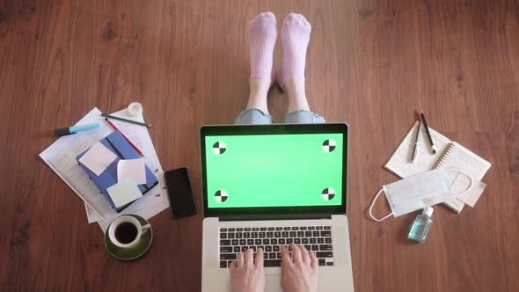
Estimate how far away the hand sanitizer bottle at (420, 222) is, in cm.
113.5
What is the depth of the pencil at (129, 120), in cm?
123.3
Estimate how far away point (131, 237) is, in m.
1.08
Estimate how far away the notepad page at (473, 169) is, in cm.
121.2
